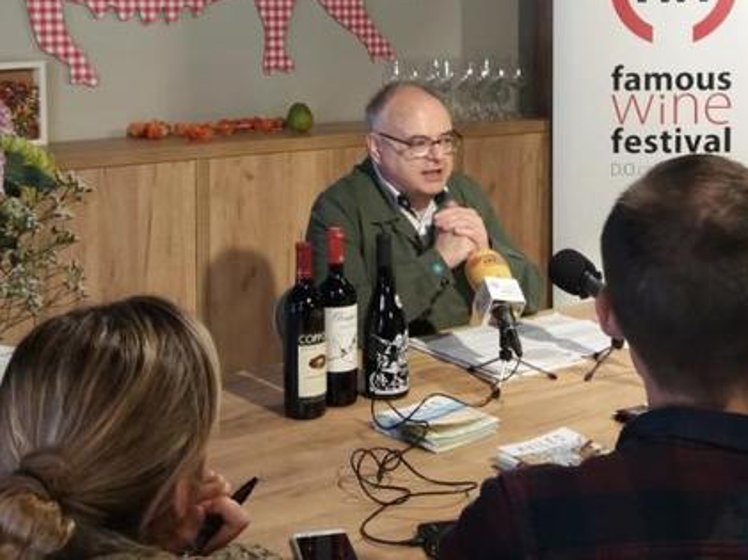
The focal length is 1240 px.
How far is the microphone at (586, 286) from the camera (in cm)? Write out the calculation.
Opposite edges: (557, 251), (597, 372)
Physical size parallel to the image plane: about 23.3 cm
Apparent size = sqrt((597 - 557)^2 + (372 - 251)^2) = 127 px
Depth = focal length * physical size / apparent size = 1240 * 23.3 / 127 = 227.5 cm
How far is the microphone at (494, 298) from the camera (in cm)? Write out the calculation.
Opposite edges: (485, 249), (514, 361)
Physical size parallel to the image plane: about 21.2 cm
Apparent size = sqrt((514 - 485)^2 + (361 - 249)^2) = 116 px
Depth = focal length * physical size / apparent size = 1240 * 21.2 / 116 = 226.6 cm
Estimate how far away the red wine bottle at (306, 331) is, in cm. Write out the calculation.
Opposite edges: (298, 241), (306, 420)
Physical size parallel to the image plane: about 29.3 cm
Apparent size = sqrt((306 - 298)^2 + (420 - 241)^2) = 179 px
Depth = focal length * physical size / apparent size = 1240 * 29.3 / 179 = 203.0 cm
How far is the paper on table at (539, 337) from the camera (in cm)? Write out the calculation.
Opposite edges: (414, 349), (596, 324)
Physical size parallel to the image plane: about 36.4 cm
Apparent size = sqrt((596 - 414)^2 + (349 - 324)^2) = 184 px
Depth = focal length * physical size / apparent size = 1240 * 36.4 / 184 = 245.3 cm
